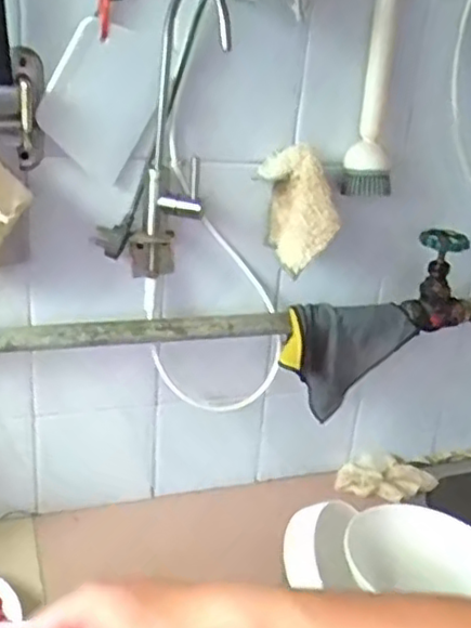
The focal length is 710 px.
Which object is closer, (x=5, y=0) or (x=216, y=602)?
(x=216, y=602)

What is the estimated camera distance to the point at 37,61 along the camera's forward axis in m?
0.689

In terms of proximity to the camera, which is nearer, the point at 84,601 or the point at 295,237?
the point at 84,601

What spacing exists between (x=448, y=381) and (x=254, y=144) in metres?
0.454

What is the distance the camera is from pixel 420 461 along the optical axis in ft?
3.486

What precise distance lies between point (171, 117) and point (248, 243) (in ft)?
0.571

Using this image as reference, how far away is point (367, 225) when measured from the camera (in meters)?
0.877

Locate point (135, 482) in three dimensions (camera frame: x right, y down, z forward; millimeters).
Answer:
(-132, 224, 940)

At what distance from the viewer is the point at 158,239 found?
30.19 inches

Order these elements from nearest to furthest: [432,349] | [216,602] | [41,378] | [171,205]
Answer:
[216,602], [171,205], [41,378], [432,349]

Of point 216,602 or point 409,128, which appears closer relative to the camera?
point 216,602

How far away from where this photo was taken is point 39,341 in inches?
29.31

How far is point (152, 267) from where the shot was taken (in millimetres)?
798

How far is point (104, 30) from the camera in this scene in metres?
0.682

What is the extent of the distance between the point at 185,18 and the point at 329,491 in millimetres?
629

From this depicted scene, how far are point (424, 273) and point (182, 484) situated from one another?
0.430 m

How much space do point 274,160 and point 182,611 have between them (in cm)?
51.7

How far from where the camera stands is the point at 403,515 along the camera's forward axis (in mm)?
767

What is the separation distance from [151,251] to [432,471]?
57.2 centimetres

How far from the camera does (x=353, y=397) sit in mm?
1002

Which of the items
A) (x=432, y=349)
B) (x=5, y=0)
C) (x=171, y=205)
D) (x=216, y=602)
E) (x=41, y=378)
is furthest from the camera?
(x=432, y=349)

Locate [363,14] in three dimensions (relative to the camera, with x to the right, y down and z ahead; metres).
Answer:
(0.136, -0.319, 0.750)

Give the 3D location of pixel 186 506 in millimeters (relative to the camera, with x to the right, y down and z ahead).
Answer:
(-64, 254, 931)
